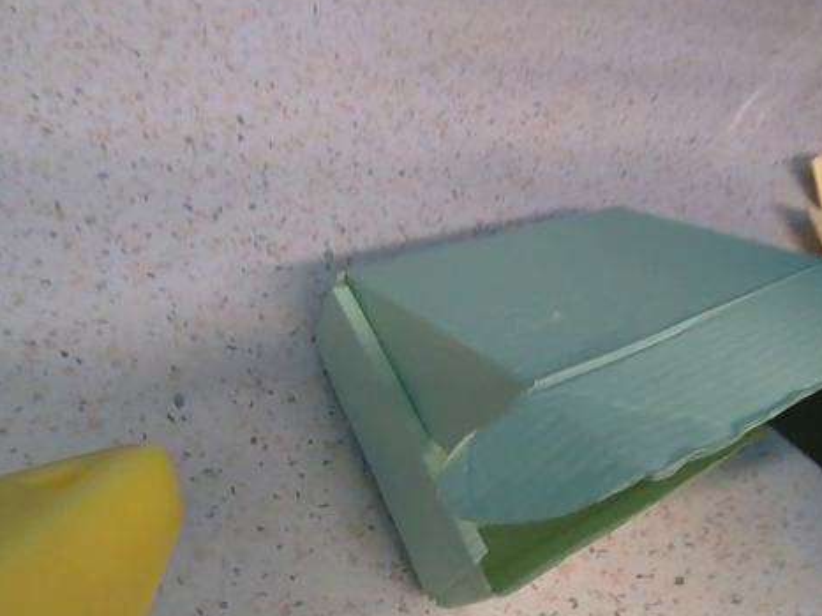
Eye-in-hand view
range to the paper box at (558, 323) from gripper tips = 105 mm.
